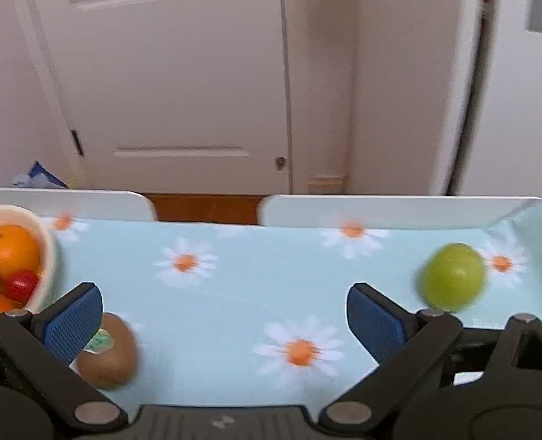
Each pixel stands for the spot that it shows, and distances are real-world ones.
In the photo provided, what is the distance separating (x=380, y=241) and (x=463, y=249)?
8.6 centimetres

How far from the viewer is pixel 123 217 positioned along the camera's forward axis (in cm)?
41.4

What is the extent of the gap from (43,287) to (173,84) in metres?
1.08

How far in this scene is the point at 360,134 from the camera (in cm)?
111.0

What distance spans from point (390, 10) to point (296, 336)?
21.40 inches

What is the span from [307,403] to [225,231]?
18.2cm

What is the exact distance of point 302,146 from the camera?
141.4cm

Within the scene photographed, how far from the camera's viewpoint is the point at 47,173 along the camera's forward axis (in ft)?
4.33

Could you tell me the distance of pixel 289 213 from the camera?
0.39 meters

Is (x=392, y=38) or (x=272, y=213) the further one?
(x=392, y=38)

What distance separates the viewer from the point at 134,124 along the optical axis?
139.4 centimetres

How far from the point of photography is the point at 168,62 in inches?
48.07

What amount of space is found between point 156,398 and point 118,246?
0.16 metres

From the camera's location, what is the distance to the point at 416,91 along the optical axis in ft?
1.67

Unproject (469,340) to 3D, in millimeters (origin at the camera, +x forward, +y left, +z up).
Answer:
(86, -45, -27)

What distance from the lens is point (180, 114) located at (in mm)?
1353

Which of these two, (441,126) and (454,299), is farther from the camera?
(441,126)

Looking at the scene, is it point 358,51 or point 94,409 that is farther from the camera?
point 358,51

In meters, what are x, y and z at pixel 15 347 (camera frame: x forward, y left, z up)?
(0.071, 0.049, -0.026)

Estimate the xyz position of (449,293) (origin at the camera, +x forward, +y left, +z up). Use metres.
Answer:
(0.313, -0.141, -0.059)

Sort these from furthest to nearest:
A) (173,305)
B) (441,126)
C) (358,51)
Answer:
(358,51) > (441,126) > (173,305)

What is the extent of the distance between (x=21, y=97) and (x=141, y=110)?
16.29 inches

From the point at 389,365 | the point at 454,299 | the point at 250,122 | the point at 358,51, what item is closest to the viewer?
the point at 389,365
